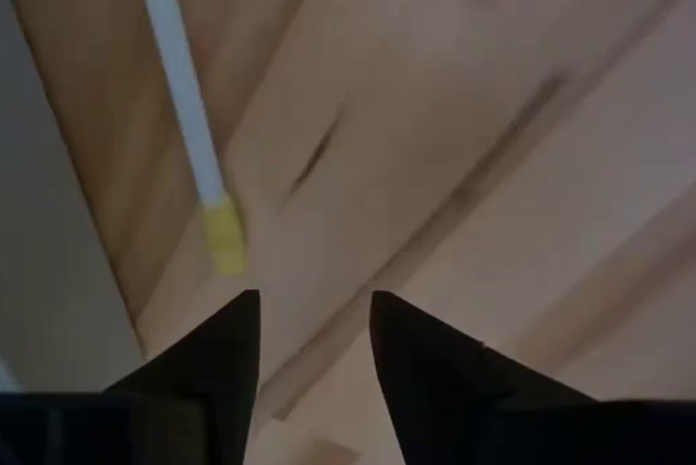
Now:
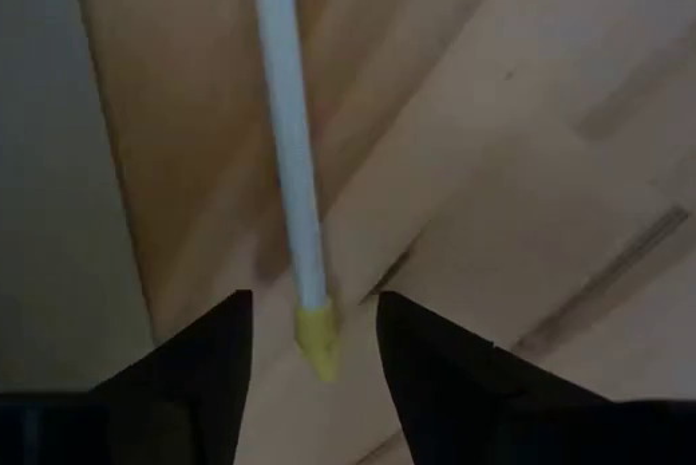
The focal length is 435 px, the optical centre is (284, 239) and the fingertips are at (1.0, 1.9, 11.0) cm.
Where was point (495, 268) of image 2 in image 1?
[406, 147]
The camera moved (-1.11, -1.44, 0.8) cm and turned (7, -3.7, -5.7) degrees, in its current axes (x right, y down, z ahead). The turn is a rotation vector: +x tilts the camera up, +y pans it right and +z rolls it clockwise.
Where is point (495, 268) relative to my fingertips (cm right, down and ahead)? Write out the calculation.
In image 1: (406, 147)
Lens distortion: small
Corrected for the turn = (406, 147) rotated by (-7, 3.7, 5.7) degrees = (441, 214)
Shift in x = 441 - 495 = -54 px
Pixels from centre = 441 - 284 = 157 px
Depth = (focal length * move right - pixels from centre * move ahead) / shift = (435 * (-1.11) - 157 * 0.8) / (-54) = (-482.85 - 125.6) / (-54) = -608.45 / (-54) = 11.3 cm
Right of the camera = (x - centre x) * depth / focal length = (495 - 284) * 11.3 / 435 = 5.5 cm
Down from the camera = (y - centre y) * depth / focal length = (268 - 239) * 11.3 / 435 = 0.8 cm
From the fingertips = (right, down, depth) - fingertips = (5.5, 0.8, 11.3) - (1.0, 1.9, 11.0) = (4.5, -1.1, 0.3) cm
If I closed now, would that point be between the fingertips? maybe
